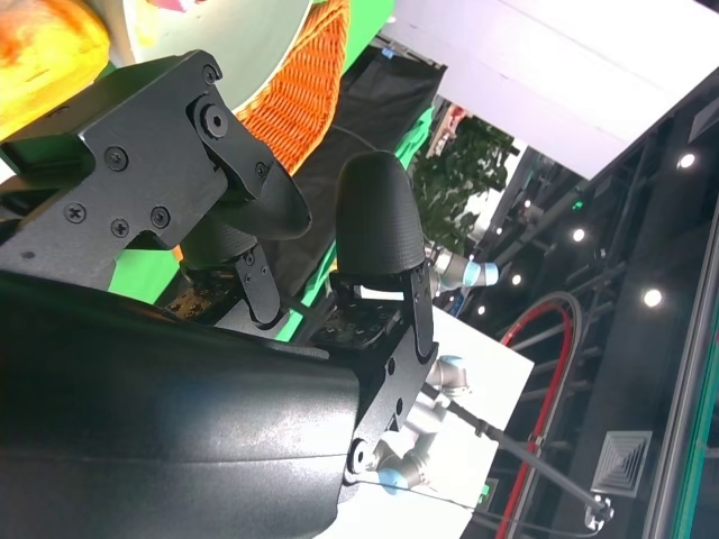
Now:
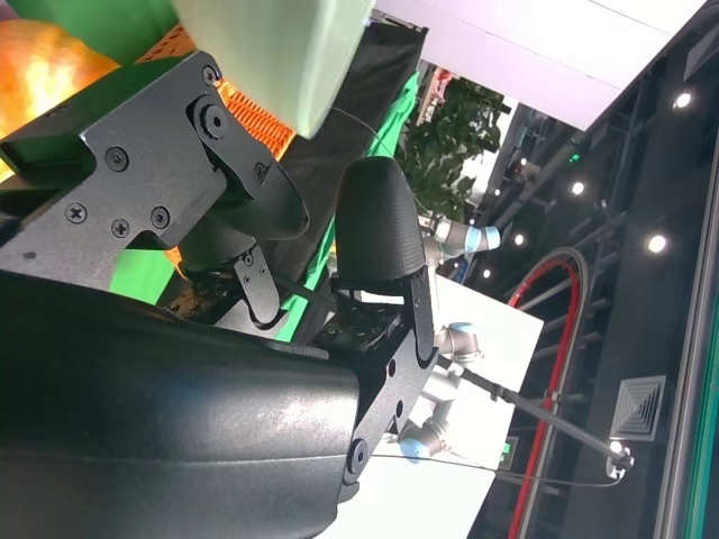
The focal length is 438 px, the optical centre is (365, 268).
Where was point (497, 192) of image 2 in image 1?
[498, 231]
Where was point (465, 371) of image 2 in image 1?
[452, 403]
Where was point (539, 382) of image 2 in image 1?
[524, 425]
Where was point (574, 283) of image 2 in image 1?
[567, 328]
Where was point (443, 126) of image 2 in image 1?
[452, 161]
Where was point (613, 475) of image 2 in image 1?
[592, 526]
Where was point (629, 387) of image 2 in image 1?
[614, 440]
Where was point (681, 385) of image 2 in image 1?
[666, 444]
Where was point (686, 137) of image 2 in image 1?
[688, 196]
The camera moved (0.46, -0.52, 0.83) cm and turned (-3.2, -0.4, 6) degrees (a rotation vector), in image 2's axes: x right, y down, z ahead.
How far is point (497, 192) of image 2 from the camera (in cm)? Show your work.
Same point in image 1: (498, 231)
Lens distortion: small
Without the rotation = (498, 231) rotated by (3.2, 0.4, -6) degrees = (496, 192)
Disparity in x = 496 − 497 = -1 px, too small to triangulate
Depth by eye ≈ 607.4 cm
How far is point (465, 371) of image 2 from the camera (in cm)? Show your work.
Same point in image 1: (452, 403)
Lens distortion: small
Without the rotation = (452, 403) rotated by (3.2, 0.4, -6) degrees = (466, 367)
Disparity in y = 367 − 371 = -4 px, too small to triangulate
Depth by eye ≈ 98.9 cm
